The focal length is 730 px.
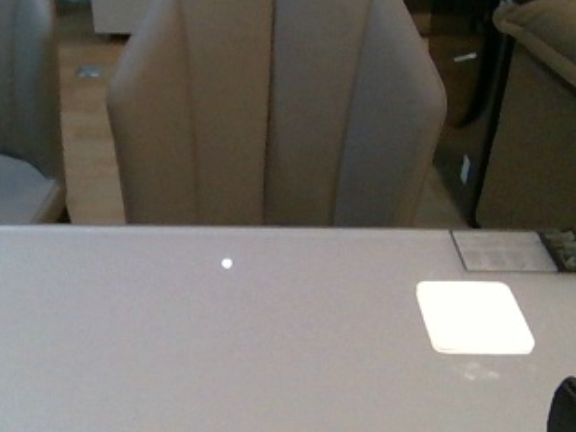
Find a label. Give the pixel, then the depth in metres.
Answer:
(527, 253), 0.786 metres

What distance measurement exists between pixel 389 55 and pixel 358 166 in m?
0.156

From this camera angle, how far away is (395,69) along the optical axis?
3.267 ft

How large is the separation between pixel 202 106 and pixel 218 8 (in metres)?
0.135

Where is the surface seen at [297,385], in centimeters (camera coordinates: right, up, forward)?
(0.7, -14.0, 60.0)

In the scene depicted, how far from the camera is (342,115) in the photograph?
1.039 m

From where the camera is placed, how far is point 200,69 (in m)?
1.005

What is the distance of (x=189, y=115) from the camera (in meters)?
1.014

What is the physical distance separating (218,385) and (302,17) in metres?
0.600

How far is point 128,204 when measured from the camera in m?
0.997

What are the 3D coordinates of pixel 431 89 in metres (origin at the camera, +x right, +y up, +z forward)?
(0.185, 0.166, 0.989)

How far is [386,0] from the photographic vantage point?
3.323 feet

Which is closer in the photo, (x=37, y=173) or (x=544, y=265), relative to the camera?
(x=544, y=265)

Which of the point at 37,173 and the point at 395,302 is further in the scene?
the point at 37,173

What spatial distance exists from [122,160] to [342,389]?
513mm

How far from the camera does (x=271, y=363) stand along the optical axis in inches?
24.37

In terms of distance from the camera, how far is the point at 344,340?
652 millimetres

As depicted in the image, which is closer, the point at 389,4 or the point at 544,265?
the point at 544,265
